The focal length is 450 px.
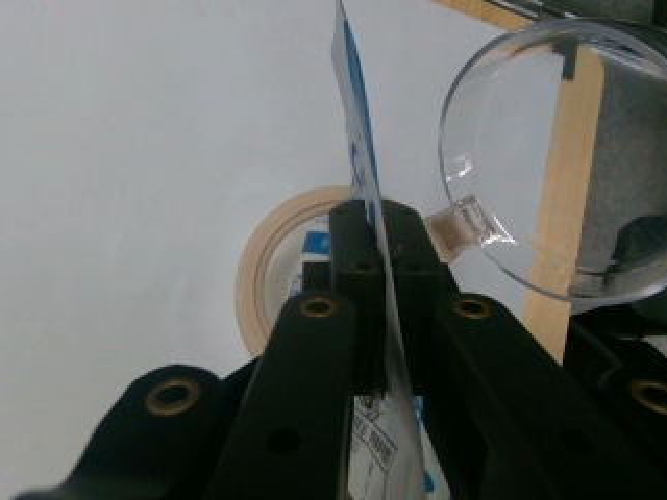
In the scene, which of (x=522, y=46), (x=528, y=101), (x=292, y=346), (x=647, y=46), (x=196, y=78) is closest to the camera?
(x=292, y=346)

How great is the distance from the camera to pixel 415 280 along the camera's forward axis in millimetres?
85

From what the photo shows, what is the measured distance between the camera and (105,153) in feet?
0.821

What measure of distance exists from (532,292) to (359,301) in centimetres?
23.4

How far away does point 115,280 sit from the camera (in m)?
0.238

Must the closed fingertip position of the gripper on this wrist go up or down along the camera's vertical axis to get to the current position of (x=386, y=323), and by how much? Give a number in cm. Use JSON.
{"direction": "down", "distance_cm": 1.9}

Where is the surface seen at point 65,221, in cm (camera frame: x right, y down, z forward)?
(-14.1, -1.5, 23.9)

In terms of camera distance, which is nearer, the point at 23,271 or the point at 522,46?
the point at 522,46

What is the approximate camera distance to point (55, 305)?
0.231 m

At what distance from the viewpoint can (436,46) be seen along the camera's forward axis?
305mm

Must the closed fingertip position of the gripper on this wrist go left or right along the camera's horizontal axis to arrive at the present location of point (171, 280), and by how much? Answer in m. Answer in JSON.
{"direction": "left", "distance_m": 0.092}

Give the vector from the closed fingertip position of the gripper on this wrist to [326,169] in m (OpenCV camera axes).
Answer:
(-0.010, -0.043, 0.163)

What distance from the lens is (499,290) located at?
0.277 metres

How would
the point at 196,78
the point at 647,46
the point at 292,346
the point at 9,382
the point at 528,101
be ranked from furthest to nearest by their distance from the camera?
the point at 528,101 > the point at 196,78 > the point at 9,382 > the point at 647,46 > the point at 292,346

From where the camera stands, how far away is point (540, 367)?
0.207 ft

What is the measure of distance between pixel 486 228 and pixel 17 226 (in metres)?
0.231

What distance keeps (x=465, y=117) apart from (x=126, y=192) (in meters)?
0.188

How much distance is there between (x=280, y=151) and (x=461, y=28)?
0.160 metres

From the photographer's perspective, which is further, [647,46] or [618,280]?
[618,280]

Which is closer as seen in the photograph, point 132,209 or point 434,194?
point 132,209

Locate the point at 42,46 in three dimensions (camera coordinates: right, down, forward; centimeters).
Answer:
(-16.4, -11.5, 25.6)

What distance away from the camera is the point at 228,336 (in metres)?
0.242

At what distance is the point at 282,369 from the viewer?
6.4 cm

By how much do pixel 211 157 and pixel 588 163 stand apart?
26.1 cm

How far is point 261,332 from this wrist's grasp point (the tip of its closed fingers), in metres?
0.064

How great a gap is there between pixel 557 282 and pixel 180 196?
19.6cm

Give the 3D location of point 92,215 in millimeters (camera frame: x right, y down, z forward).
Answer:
(-129, -18, 242)
